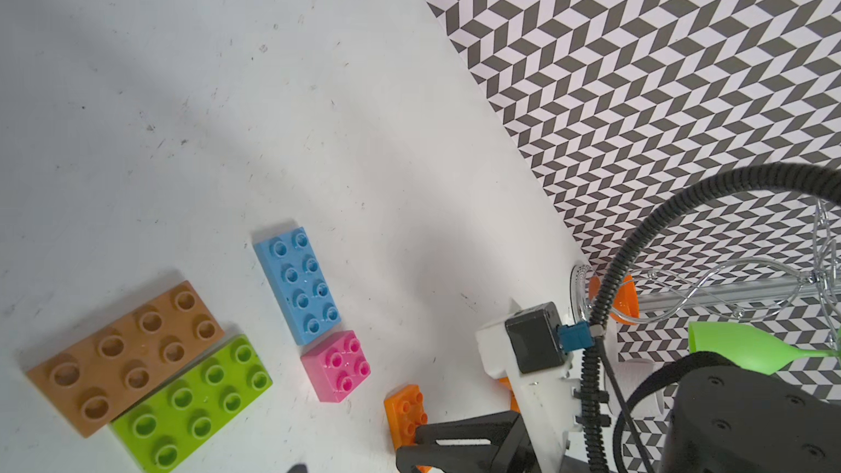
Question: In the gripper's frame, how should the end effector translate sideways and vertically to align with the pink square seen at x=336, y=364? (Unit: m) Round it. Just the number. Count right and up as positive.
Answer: (-0.05, -0.07)

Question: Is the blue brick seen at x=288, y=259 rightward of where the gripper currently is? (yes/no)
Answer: No.

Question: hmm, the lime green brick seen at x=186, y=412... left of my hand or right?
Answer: left

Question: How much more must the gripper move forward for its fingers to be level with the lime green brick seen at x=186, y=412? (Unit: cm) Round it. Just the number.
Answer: 7

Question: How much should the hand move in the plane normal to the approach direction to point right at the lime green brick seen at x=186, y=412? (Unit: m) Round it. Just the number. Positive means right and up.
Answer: (-0.11, -0.06)

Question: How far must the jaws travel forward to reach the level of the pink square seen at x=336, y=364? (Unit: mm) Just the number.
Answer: 118

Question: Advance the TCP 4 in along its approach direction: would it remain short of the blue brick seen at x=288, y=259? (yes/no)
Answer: Yes.

